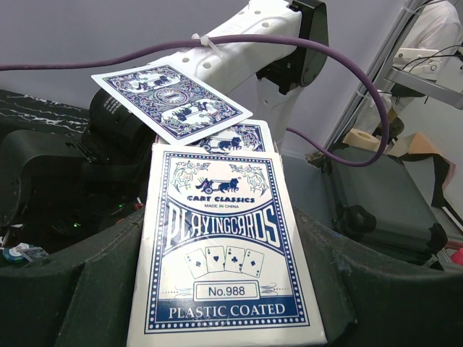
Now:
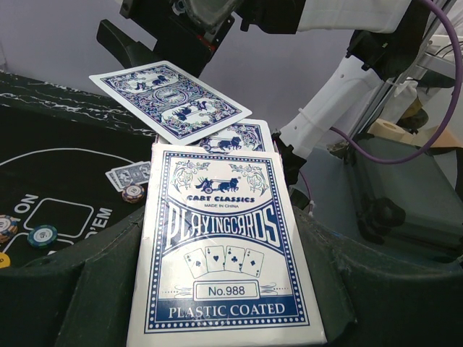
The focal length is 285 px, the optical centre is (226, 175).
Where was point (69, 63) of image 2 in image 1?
[49, 77]
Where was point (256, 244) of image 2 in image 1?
moved
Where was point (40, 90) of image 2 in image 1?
[20, 103]
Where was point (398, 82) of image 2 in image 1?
[369, 94]
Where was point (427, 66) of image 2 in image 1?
[394, 79]
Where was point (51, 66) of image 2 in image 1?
[31, 79]
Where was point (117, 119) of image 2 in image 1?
hidden
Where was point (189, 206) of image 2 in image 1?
moved
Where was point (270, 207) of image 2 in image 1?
moved
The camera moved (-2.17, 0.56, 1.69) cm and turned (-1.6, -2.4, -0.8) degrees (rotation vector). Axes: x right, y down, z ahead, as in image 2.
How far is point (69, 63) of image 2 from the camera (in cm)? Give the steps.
Match in image 1: (49, 77)
Lens distortion: small
Without the rotation = (49, 77) rotated by (1.6, 2.4, 0.8) degrees = (65, 68)
Shift in y = 68 − 63 = 5 px, too small to triangulate
Estimated depth ≈ 78.8 cm
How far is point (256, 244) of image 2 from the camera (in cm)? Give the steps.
Match in image 1: it moved, so can't triangulate
Estimated depth ≈ 9.0 cm
